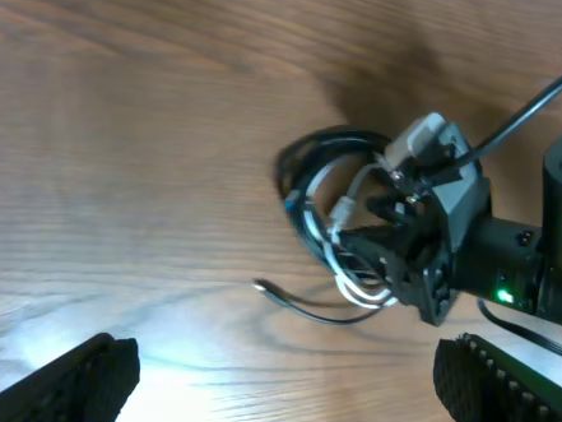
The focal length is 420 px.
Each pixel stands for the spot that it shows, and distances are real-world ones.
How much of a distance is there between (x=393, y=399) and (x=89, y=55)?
1.389ft

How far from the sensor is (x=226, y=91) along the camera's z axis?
34.6 centimetres

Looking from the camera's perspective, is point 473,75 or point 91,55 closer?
point 91,55

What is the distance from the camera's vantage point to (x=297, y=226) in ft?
1.21

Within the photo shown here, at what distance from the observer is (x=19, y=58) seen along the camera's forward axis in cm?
28.9

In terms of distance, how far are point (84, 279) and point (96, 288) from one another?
1.1 centimetres

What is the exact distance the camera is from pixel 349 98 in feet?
1.29

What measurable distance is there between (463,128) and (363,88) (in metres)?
0.13

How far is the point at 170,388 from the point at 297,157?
0.22 m

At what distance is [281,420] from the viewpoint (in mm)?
381

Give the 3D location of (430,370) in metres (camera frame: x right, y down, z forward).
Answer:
(0.163, 0.174, 0.446)

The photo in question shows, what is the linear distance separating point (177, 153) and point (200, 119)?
0.03m

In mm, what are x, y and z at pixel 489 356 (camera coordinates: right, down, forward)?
(42, 29, 82)

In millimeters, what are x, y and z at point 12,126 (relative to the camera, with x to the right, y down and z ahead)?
(-187, -59, 290)

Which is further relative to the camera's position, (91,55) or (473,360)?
(91,55)

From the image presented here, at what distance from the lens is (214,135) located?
0.34 m

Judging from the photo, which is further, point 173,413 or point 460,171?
point 173,413

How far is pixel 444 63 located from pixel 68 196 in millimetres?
383

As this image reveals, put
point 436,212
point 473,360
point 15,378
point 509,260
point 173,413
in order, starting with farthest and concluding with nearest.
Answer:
1. point 173,413
2. point 15,378
3. point 436,212
4. point 509,260
5. point 473,360

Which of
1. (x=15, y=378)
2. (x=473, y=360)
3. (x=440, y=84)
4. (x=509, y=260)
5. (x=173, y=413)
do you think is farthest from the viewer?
(x=440, y=84)

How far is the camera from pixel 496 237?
0.26 m

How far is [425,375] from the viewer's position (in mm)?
444

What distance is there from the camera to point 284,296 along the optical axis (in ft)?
1.23
